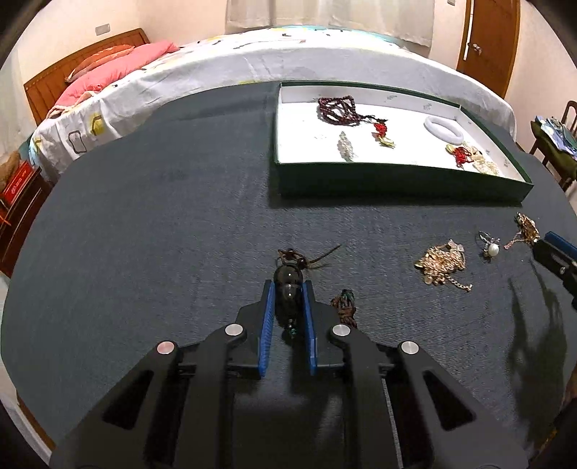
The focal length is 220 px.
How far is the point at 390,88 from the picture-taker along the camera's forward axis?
0.27m

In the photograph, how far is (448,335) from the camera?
106mm

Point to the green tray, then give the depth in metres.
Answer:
(396, 182), 0.160 metres

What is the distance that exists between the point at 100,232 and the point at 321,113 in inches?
11.80

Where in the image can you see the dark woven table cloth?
[162,224]

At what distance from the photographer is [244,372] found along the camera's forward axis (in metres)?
0.06

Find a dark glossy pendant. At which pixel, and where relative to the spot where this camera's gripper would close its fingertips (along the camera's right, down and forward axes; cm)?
(287, 289), offset (0.0, -0.6, -1.6)

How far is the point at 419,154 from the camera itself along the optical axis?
21.1cm

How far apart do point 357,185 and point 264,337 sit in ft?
0.43

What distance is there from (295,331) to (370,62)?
54.6 centimetres

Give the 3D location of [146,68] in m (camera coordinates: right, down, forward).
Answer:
(-0.629, -0.733, 0.623)

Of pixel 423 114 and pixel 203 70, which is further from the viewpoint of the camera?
pixel 203 70

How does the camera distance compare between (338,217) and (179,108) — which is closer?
(338,217)

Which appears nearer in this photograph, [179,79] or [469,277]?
[469,277]

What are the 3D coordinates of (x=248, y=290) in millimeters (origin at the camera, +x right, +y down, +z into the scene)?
(-25, 36, 133)

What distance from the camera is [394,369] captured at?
0.06 meters

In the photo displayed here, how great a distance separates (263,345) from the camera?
0.07 meters

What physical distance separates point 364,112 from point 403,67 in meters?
0.29

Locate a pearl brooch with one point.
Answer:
[490, 249]

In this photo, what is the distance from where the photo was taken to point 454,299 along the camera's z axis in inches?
4.70

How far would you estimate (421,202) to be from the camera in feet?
0.56
